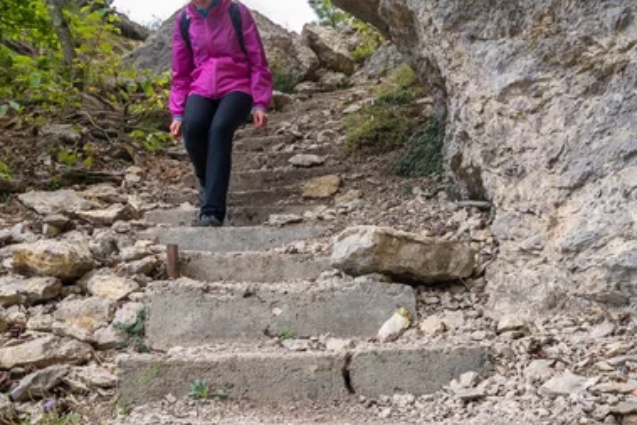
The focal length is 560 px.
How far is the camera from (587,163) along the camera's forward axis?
257 centimetres

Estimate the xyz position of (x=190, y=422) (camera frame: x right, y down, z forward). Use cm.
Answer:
(-45, 74, 195)

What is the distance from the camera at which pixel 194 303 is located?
2.68 metres

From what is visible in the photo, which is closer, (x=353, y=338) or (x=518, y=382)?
(x=518, y=382)

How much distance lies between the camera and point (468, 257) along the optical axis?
2.92 m

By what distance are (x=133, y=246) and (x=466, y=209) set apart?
2.05m

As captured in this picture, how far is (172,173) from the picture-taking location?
5.24m

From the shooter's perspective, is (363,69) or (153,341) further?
(363,69)

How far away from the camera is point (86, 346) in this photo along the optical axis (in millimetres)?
2475

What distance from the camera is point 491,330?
2.55m

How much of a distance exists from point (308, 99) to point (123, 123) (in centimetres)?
304

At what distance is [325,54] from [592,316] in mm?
7505

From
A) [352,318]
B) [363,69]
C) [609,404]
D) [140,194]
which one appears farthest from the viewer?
[363,69]

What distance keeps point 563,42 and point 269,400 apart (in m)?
2.19

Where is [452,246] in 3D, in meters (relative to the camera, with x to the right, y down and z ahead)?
(0.70, 0.18, 2.93)

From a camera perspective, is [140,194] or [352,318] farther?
[140,194]

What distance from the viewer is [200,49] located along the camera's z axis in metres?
3.88

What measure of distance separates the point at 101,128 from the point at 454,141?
3.37 meters

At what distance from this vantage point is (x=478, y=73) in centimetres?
325

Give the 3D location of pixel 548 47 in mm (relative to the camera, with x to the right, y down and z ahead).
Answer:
(1160, -827, 2856)

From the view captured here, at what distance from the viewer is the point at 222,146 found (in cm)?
371

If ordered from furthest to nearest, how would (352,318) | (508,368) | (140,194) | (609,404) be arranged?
(140,194) > (352,318) > (508,368) > (609,404)

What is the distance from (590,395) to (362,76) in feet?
24.6
